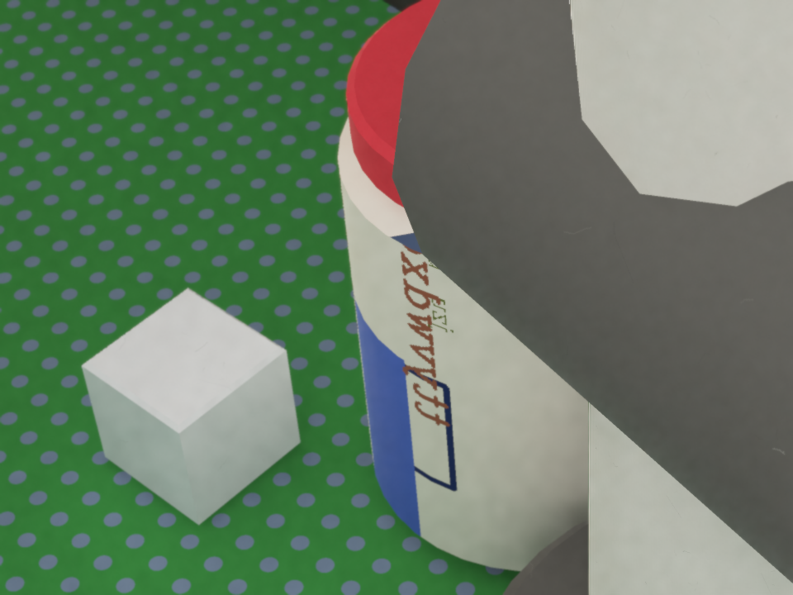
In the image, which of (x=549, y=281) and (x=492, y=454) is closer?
(x=549, y=281)

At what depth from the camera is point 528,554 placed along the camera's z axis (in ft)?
1.549

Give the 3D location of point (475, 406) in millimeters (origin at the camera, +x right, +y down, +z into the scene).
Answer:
(18, 25, 440)

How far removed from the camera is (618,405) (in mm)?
306

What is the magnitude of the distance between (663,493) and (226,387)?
182mm

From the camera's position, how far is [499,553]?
0.474 metres

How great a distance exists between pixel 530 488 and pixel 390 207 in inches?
3.21

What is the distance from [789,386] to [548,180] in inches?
2.12

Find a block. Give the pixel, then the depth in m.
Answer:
[193, 404], 0.483 m

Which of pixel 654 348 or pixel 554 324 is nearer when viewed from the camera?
pixel 654 348

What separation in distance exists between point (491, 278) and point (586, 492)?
14.9 centimetres

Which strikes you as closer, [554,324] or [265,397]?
[554,324]

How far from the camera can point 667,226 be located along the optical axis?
28.0 centimetres

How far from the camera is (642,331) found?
0.942ft

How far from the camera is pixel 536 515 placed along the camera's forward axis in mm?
462

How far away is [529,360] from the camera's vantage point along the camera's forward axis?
1.397 feet

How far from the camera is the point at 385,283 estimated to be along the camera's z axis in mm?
431

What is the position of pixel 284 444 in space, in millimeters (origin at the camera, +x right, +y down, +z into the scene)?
(-30, 39, 515)
